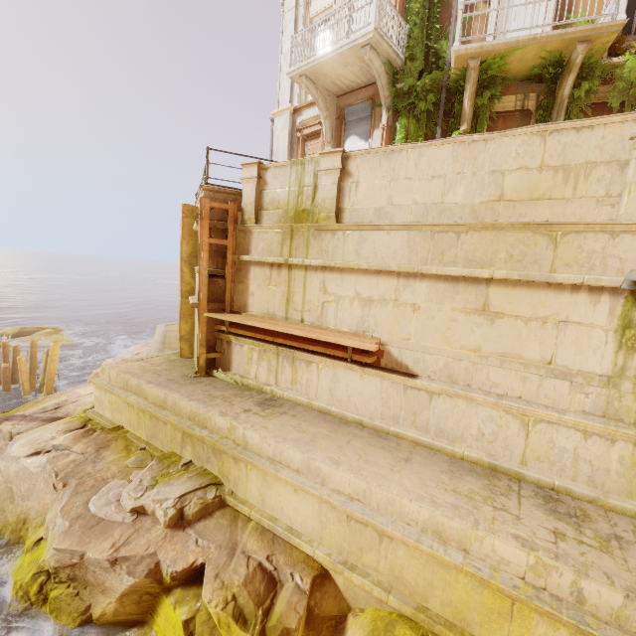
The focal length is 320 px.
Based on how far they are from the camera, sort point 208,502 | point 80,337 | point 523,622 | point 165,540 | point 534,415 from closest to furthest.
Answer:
point 523,622 < point 534,415 < point 165,540 < point 208,502 < point 80,337

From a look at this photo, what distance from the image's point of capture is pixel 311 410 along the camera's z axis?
716 centimetres

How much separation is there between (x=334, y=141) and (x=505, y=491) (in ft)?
40.0

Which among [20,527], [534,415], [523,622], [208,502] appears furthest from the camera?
[20,527]

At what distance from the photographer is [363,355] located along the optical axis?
21.4ft

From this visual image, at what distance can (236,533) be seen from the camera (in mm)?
5652

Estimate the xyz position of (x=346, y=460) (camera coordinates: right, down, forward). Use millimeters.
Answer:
(479, 2410, 5375)

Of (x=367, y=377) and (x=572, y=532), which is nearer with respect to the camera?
(x=572, y=532)

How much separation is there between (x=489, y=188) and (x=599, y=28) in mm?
5728

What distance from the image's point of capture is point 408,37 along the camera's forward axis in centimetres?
1002

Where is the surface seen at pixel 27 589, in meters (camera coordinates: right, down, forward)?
(-5.01, 4.68, 5.48)

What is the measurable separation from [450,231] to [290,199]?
152 inches

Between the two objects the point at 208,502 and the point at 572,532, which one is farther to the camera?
the point at 208,502

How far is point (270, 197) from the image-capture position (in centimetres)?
802

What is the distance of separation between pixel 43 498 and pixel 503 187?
1083 centimetres

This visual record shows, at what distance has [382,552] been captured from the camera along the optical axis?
470 centimetres

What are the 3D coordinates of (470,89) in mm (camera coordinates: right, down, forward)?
(4302, -6432, 8969)

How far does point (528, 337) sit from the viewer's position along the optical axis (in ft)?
17.4

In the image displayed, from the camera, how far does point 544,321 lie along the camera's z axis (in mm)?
5172

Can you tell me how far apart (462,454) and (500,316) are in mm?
2517

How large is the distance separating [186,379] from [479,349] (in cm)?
706

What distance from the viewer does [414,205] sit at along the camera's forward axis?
619 centimetres

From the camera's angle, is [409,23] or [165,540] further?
[409,23]
